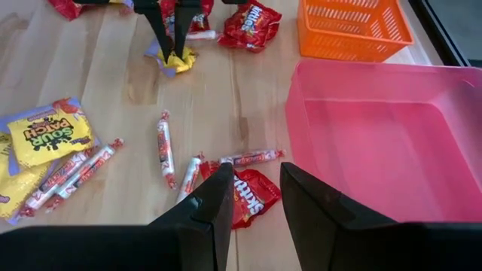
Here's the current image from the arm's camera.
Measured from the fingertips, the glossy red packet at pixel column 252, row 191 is 6 in away.
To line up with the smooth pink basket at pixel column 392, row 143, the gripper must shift right.
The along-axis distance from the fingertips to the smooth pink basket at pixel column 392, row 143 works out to 8 in.
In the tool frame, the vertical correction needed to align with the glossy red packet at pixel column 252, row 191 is 3 in down.
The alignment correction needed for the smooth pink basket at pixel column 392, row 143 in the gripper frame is 7 in to the right and 3 in down.
